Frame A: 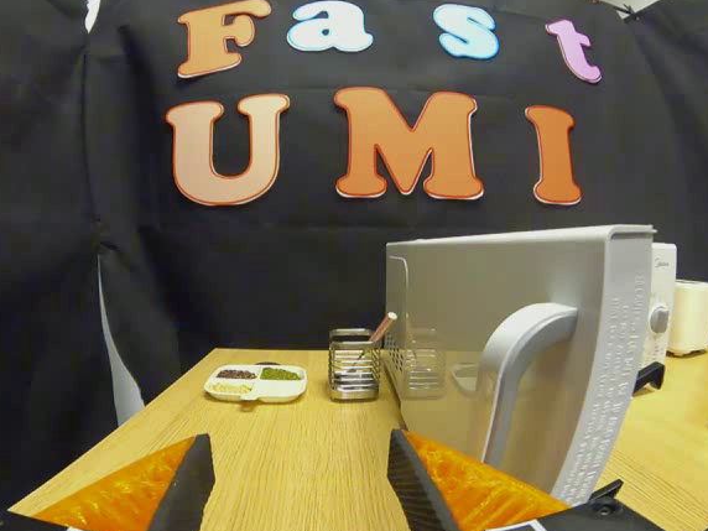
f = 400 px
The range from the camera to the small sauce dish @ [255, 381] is 592mm.
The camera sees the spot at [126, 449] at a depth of 338mm.
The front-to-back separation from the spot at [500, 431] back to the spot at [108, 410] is 746mm.
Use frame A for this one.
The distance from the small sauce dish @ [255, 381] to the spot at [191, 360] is 533mm.
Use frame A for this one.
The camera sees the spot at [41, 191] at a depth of 670mm.
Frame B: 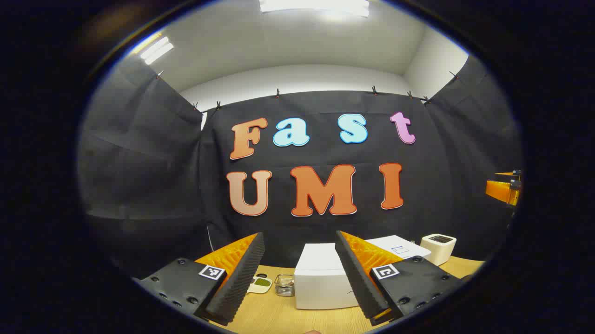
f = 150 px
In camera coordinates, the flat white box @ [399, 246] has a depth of 376mm.
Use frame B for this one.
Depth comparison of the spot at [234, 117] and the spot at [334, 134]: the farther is the spot at [234, 117].
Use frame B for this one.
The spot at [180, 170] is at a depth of 752mm.
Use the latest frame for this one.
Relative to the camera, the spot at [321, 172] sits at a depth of 818mm.
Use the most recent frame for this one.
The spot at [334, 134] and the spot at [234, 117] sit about 801mm from each other.
